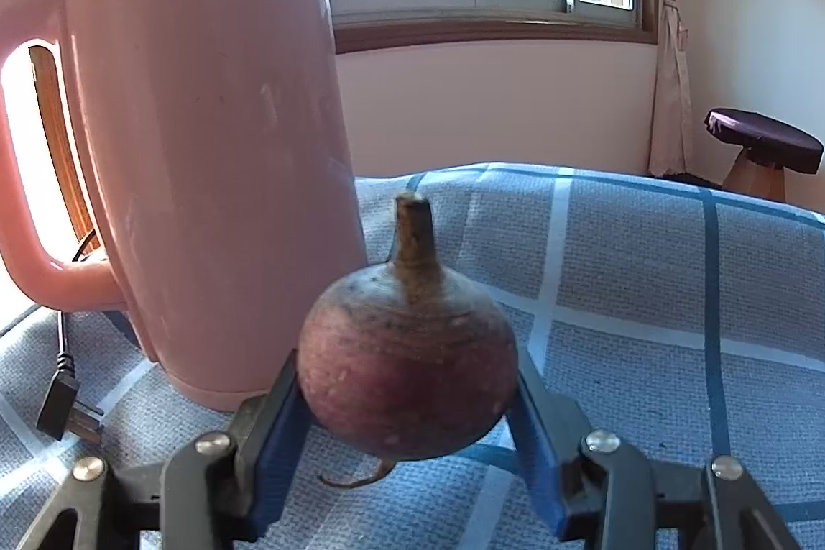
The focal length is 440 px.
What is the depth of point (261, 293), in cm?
18.3
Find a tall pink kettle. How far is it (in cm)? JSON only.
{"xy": [187, 12], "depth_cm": 12.5}
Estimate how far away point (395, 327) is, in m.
0.085
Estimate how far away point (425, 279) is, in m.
0.094
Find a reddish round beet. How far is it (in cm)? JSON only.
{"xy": [406, 353], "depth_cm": 8.3}
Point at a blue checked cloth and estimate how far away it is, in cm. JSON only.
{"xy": [701, 321], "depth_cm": 21.5}
